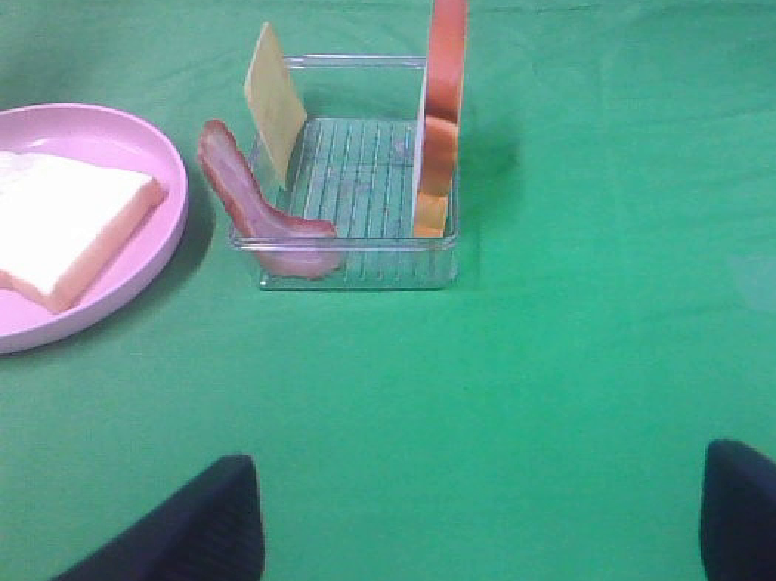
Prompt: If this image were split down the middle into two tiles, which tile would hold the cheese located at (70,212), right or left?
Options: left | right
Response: left

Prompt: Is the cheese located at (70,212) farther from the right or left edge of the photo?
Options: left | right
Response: right

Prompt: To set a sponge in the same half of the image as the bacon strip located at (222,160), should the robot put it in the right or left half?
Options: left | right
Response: left

